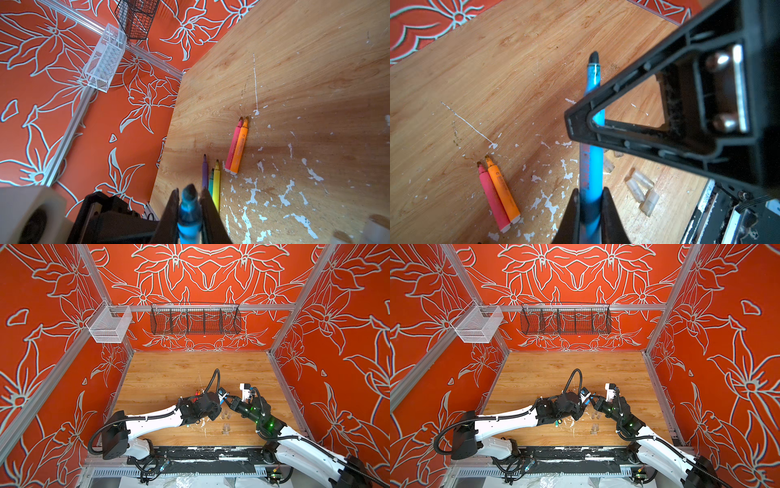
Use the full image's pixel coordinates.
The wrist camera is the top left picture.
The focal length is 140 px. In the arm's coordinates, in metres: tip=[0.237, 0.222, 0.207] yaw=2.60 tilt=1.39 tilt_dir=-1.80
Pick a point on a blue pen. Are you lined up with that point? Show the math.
Blue pen: pixel (189, 222)
Going straight down, the gripper lands at: (322, 218)
Error right in the image ~ 0.021 m (measured in the arm's xy plane; from this camera angle, the point appears left of the landing spot)
Error up in the image ~ -0.016 m
Image right, in the arm's axes = (cos(yaw), sin(yaw)) = (cos(2.60), sin(2.60)) = (-0.857, 0.516)
Image up, in the arm's axes = (-sin(yaw), cos(yaw)) = (-0.516, -0.857)
Move = error right * image right + error up * image up = 0.021 * (-0.857, 0.516) + (-0.016) * (-0.516, -0.857) = (-0.010, 0.025) m
Goal = tip + move = (0.237, 0.222) + (-0.010, 0.025) = (0.227, 0.247) m
Length of the move = sqrt((-0.010)**2 + 0.025**2) = 0.027 m
Lined up (within 0.02 m)? 0.027 >= 0.02, so no
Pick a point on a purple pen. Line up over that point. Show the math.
Purple pen: pixel (204, 171)
Going straight down, the gripper lands at: (322, 218)
Error right in the image ~ -0.204 m
Error up in the image ~ 0.127 m
Image right, in the arm's axes = (cos(yaw), sin(yaw)) = (cos(2.60), sin(2.60)) = (-0.857, 0.516)
Image up, in the arm's axes = (-sin(yaw), cos(yaw)) = (-0.516, -0.857)
Move = error right * image right + error up * image up = -0.204 * (-0.857, 0.516) + 0.127 * (-0.516, -0.857) = (0.109, -0.214) m
Goal = tip + move = (0.237, 0.222) + (0.109, -0.214) = (0.346, 0.008) m
Length of the move = sqrt(0.109**2 + (-0.214)**2) = 0.240 m
Lined up before the move (within 0.02 m)? 0.240 >= 0.02, so no
